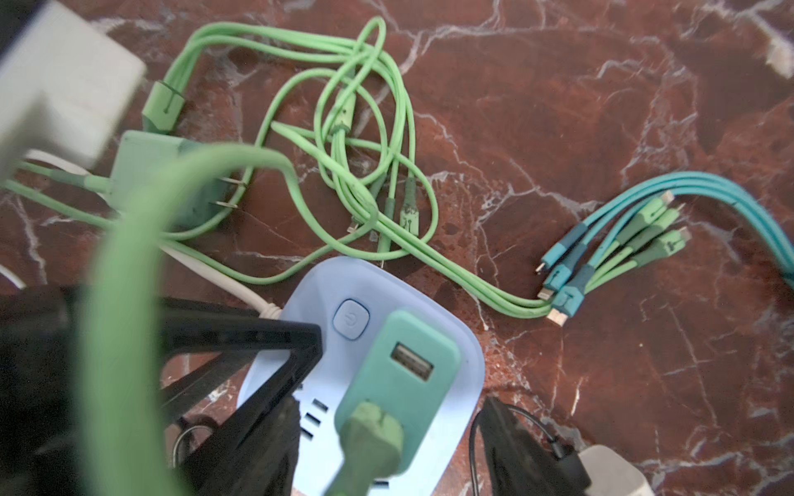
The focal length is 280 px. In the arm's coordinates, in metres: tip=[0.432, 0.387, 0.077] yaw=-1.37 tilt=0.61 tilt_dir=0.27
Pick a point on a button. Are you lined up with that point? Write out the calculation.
Button: at (350, 318)
Where the gripper would land if lowered straight down: (383, 409)
Gap right in the image ≈ -0.017 m
Gap up in the image ≈ 0.025 m
Image right, in the arm's axes = (cos(yaw), sin(yaw)) = (cos(-1.37), sin(-1.37)) = (0.199, -0.980)
Image up, in the arm's axes = (-sin(yaw), cos(yaw)) = (0.980, 0.199)
Move = gap right * image right + gap up * image up = -0.017 * (0.199, -0.980) + 0.025 * (0.980, 0.199) = (0.021, 0.022) m
New position = tip + move = (0.432, 0.387) + (0.021, 0.022) = (0.453, 0.409) m
Distance to move = sqrt(0.021^2 + 0.022^2) = 0.030 m
Lined up (within 0.02 m)? 0.030 >= 0.02, so no
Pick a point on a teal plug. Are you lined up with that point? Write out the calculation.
Teal plug: at (377, 387)
Where the gripper would land if lowered straight down: (383, 409)
Gap right in the image ≈ -0.001 m
Gap up in the image ≈ 0.011 m
Image right, in the arm's axes = (cos(yaw), sin(yaw)) = (cos(-1.37), sin(-1.37)) = (0.199, -0.980)
Image up, in the arm's axes = (-sin(yaw), cos(yaw)) = (0.980, 0.199)
Move = gap right * image right + gap up * image up = -0.001 * (0.199, -0.980) + 0.011 * (0.980, 0.199) = (0.011, 0.003) m
New position = tip + move = (0.432, 0.387) + (0.011, 0.003) = (0.443, 0.390) m
Distance to move = sqrt(0.011^2 + 0.003^2) = 0.011 m
Lined up (within 0.02 m)? 0.011 < 0.02, so yes
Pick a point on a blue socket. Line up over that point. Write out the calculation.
Blue socket: at (387, 283)
Where the gripper would land if lowered straight down: (383, 409)
Gap right in the image ≈ 0.000 m
Gap up in the image ≈ 0.041 m
Image right, in the arm's axes = (cos(yaw), sin(yaw)) = (cos(-1.37), sin(-1.37)) = (0.199, -0.980)
Image up, in the arm's axes = (-sin(yaw), cos(yaw)) = (0.980, 0.199)
Move = gap right * image right + gap up * image up = 0.000 * (0.199, -0.980) + 0.041 * (0.980, 0.199) = (0.040, 0.008) m
New position = tip + move = (0.432, 0.387) + (0.040, 0.008) = (0.472, 0.395) m
Distance to move = sqrt(0.040^2 + 0.008^2) = 0.041 m
Lined up to begin with (within 0.02 m)? 0.041 >= 0.02, so no
